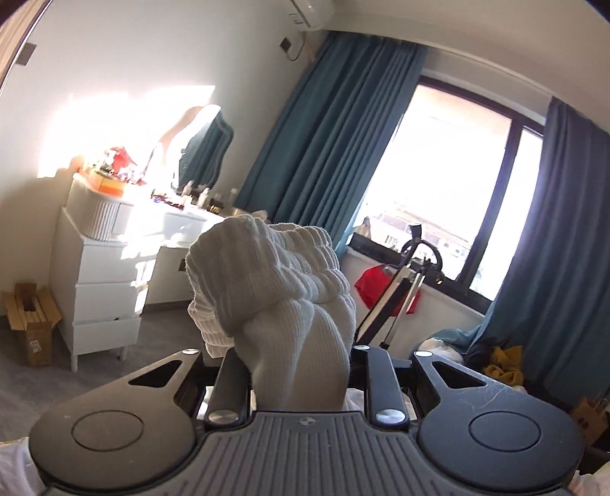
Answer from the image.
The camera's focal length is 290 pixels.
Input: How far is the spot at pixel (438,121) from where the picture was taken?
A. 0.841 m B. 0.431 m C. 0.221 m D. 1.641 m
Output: D
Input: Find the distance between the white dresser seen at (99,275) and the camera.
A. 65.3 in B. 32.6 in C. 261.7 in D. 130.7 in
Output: B
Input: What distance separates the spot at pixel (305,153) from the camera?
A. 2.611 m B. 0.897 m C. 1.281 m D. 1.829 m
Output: D
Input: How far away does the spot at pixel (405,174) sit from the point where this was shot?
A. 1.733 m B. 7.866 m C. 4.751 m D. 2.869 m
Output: A
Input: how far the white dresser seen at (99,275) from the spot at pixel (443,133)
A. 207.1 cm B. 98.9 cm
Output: A
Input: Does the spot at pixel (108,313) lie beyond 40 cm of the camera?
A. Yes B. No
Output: A
